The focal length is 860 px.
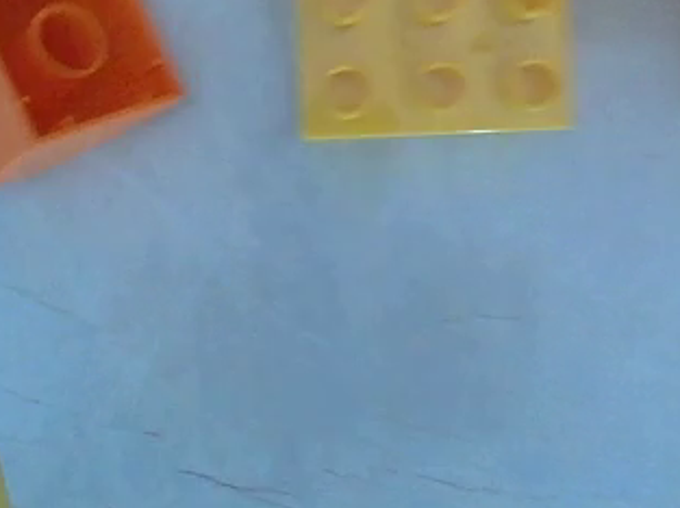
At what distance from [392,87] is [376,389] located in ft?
0.200

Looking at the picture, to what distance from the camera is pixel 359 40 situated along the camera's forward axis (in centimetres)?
14.4

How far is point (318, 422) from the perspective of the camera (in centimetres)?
17.1

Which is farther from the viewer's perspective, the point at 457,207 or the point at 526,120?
the point at 457,207

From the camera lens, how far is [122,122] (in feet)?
0.501

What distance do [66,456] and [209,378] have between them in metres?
0.031

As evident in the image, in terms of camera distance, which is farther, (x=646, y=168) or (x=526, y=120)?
(x=646, y=168)

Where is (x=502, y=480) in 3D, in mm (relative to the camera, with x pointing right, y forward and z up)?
(33, 174, -45)

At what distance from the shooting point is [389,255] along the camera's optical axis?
168 millimetres

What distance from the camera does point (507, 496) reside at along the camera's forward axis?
0.571ft

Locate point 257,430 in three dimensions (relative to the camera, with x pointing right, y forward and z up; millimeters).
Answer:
(-16, 171, -34)

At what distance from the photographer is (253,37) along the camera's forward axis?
16.3 centimetres

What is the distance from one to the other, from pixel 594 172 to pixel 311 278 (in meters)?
0.060

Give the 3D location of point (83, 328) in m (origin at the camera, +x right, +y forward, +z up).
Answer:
(-0.049, 0.168, -0.014)

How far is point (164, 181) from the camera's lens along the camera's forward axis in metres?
0.165

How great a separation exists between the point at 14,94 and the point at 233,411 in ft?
0.240

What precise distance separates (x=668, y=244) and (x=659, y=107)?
0.028m

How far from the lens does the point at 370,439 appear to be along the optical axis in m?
0.172

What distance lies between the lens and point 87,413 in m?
0.170

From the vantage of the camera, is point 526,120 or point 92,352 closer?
point 526,120

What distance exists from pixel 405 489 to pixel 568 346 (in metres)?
0.043
